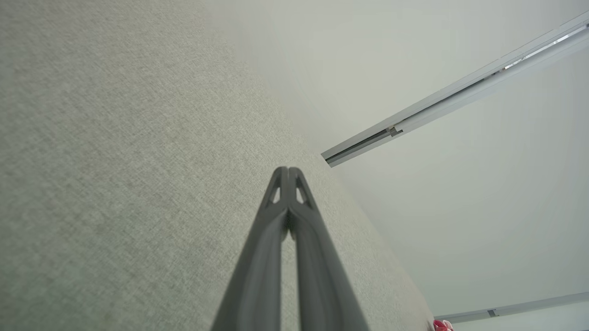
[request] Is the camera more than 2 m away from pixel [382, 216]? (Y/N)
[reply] N.
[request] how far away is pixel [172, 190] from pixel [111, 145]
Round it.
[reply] Roughly 0.05 m in a straight line.
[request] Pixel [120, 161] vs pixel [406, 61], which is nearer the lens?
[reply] The closer one is pixel [120, 161].
